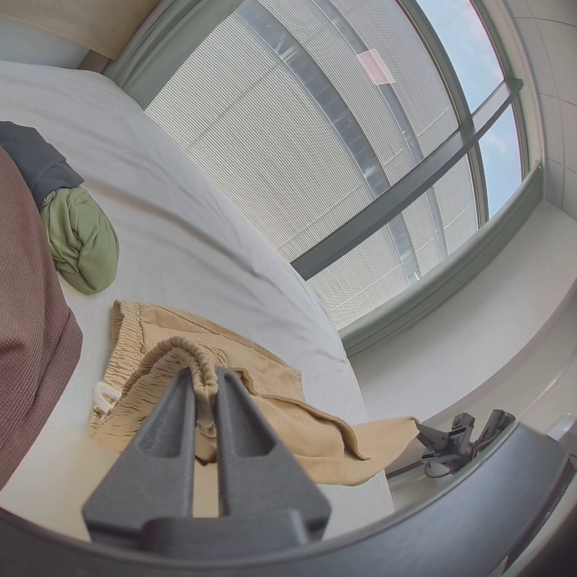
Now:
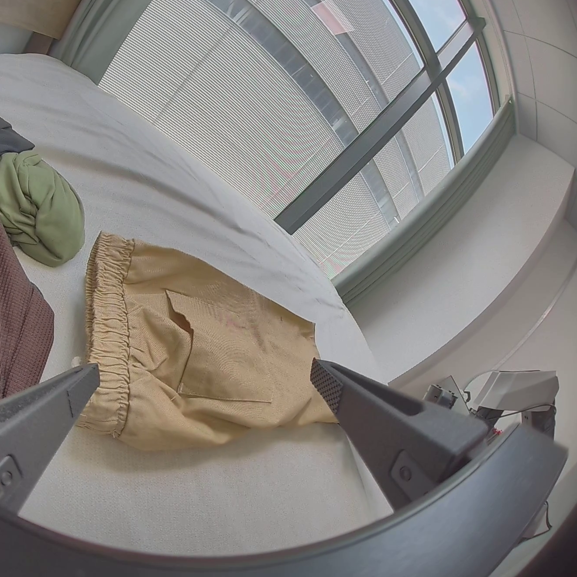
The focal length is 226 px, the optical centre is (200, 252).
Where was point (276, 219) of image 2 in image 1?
[294, 262]
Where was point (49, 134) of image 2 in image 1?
[95, 164]
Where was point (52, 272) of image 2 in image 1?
[85, 299]
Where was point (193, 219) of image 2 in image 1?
[213, 259]
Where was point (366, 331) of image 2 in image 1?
[368, 385]
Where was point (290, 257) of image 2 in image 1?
[300, 304]
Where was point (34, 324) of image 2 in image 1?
[67, 344]
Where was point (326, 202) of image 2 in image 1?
[348, 250]
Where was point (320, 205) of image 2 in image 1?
[341, 252]
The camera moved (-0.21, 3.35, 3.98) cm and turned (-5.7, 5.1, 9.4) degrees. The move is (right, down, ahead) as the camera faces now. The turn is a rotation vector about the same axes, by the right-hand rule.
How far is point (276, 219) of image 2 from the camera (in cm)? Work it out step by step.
Same point in image 1: (294, 262)
Lens distortion: small
Corrected for the turn = (294, 262) rotated by (5.7, -5.1, -9.4) degrees = (270, 226)
Parallax in y = 226 - 219 = 7 px, too small to triangulate
Depth ~ 147.7 cm
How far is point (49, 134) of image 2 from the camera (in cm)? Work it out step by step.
Same point in image 1: (95, 164)
Lens distortion: too large to triangulate
Depth ~ 30.7 cm
